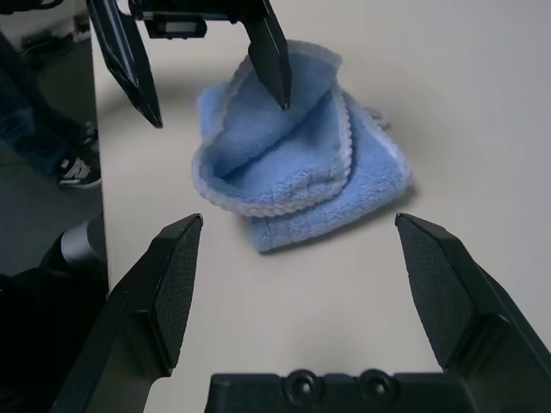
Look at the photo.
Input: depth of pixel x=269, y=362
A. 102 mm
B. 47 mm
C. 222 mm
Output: C
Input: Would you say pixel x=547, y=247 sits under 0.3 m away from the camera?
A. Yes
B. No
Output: A
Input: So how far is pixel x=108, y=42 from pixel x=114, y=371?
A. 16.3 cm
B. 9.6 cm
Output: A
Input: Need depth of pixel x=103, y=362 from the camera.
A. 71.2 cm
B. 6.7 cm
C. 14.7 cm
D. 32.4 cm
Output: B
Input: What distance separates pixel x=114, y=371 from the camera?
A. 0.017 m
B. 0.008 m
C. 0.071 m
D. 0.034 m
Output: C
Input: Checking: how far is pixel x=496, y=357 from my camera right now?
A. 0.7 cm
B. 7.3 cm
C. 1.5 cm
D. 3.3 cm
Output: B
